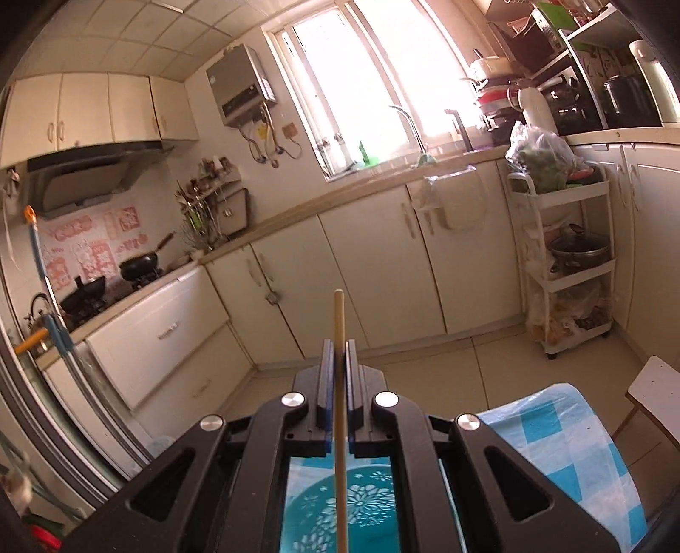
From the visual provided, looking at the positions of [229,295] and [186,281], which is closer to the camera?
[186,281]

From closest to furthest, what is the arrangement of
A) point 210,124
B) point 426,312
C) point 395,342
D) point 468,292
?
point 468,292, point 426,312, point 395,342, point 210,124

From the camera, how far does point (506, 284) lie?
925 mm

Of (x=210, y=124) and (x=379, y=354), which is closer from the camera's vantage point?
(x=379, y=354)

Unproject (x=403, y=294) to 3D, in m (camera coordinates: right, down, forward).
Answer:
(0.264, 0.038, 1.070)

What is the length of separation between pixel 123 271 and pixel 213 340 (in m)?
0.676

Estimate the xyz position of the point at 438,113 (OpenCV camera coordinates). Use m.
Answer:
(0.567, -0.988, 1.192)

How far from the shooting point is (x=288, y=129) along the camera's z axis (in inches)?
55.36

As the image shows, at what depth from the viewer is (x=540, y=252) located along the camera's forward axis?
658 mm

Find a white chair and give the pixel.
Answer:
(655,395)

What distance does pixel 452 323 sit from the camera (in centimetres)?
106.4

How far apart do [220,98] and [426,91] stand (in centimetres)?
128.3

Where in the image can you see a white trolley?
[565,255]

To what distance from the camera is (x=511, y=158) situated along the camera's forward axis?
0.632m

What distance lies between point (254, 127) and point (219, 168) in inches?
14.24

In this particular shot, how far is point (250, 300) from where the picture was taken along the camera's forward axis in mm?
1289

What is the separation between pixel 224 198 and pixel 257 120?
0.584 m

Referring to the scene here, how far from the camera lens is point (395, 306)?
1.103 metres

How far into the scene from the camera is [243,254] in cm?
119.3
